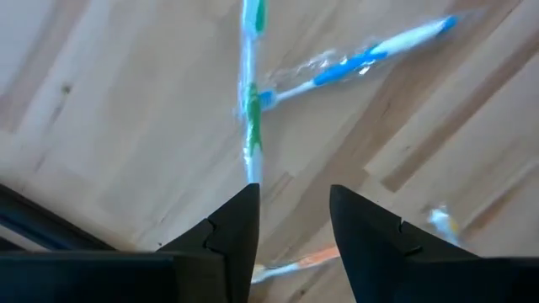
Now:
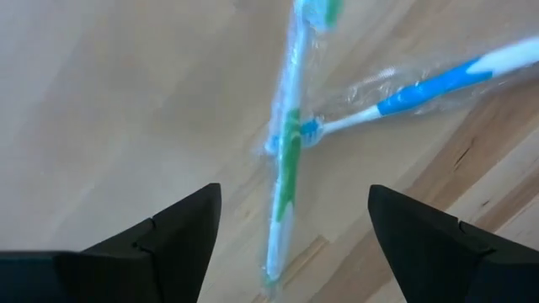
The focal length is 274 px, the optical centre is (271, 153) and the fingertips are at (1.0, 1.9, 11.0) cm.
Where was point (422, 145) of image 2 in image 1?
[351, 105]
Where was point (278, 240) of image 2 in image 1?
[254, 174]
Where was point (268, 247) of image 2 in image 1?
[247, 177]
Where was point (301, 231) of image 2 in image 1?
[271, 169]
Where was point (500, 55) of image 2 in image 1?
[393, 40]
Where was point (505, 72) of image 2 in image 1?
[396, 52]
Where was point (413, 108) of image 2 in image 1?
[337, 79]
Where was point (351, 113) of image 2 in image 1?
[295, 85]
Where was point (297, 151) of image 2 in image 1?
[258, 110]
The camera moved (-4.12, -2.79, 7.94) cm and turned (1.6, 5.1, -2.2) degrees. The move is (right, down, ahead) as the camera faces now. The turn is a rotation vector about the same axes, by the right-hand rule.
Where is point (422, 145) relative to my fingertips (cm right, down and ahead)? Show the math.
Same point in image 1: (351, 105)
Lens distortion: small
Without the rotation = (351, 105) rotated by (-1.6, -5.1, 2.2) degrees = (326, 116)
Parallax in x = 326 - 422 = -96 px
Pixels from centre = 326 - 271 = 55 px
Depth = (focal length × move right - pixels from centre × move ahead) / parallax = (274 × (-4.12) - 55 × 7.94) / (-96) = (-1128.88 - 436.7) / (-96) = -1565.58 / (-96) = 16.3 cm
Right of the camera = (x - centre x) × depth / focal length = (422 - 271) × 16.3 / 274 = 9.0 cm
Down from the camera = (y - centre y) × depth / focal length = (145 - 153) × 16.3 / 274 = -0.5 cm
Offset = (right, down, depth) - fingertips = (9.0, -0.5, 16.3) - (1.0, 1.9, 11.0) = (8.0, -2.4, 5.3) cm
Between the fingers? no
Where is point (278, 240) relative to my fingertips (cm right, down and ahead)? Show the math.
Same point in image 1: (254, 174)
Lens distortion: small
Without the rotation = (254, 174) rotated by (-1.6, -5.1, 2.2) degrees = (228, 181)
Parallax in y = 181 - 240 = -59 px
Pixels from centre = 181 - 153 = 28 px
Depth = (focal length × move down - pixels from centre × move ahead) / parallax = (274 × (-2.79) - 28 × 7.94) / (-59) = (-764.46 - 222.32) / (-59) = -986.78 / (-59) = 16.7 cm
Right of the camera = (x - centre x) × depth / focal length = (278 - 271) × 16.7 / 274 = 0.4 cm
Down from the camera = (y - centre y) × depth / focal length = (240 - 153) × 16.7 / 274 = 5.3 cm
Offset = (right, down, depth) - fingertips = (0.4, 5.3, 16.7) - (1.0, 1.9, 11.0) = (-0.6, 3.4, 5.7) cm
Between the fingers? no
